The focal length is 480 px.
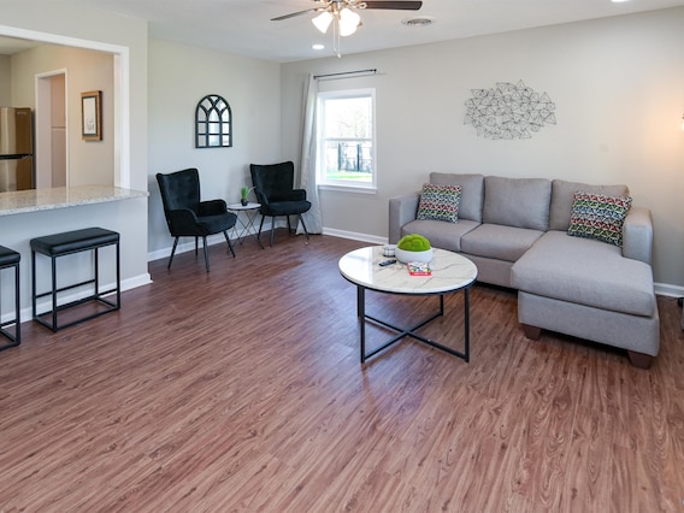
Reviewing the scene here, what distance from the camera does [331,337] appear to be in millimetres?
3368

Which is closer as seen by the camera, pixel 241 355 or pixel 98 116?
pixel 241 355

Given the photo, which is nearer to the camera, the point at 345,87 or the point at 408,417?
the point at 408,417

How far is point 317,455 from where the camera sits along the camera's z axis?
211 centimetres

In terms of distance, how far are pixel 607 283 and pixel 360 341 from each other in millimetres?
1580

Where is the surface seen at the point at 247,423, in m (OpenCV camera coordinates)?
(-0.46, 0.82, 2.35)

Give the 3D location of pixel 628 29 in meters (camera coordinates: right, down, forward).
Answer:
(2.50, -1.99, 4.17)

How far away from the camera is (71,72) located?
4.90 meters

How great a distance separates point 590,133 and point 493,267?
5.29 ft

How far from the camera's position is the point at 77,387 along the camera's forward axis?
2677 millimetres

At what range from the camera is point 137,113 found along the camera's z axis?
167 inches

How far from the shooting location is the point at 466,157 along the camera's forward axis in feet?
17.4

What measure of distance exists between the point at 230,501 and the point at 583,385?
2.01 m

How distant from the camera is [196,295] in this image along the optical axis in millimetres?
4256

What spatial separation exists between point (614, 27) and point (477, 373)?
11.3ft

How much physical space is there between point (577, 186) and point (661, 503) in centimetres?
321

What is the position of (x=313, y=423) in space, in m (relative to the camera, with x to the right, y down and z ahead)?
(-0.14, 0.82, 2.36)

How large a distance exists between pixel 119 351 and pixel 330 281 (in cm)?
206

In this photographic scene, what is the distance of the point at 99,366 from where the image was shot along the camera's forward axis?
2.92 metres

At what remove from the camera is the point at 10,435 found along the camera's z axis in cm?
223

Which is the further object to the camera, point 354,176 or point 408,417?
point 354,176

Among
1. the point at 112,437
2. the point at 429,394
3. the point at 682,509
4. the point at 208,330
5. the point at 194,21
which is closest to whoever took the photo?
the point at 682,509

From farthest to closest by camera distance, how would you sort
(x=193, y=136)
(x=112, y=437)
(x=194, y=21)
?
(x=193, y=136), (x=194, y=21), (x=112, y=437)
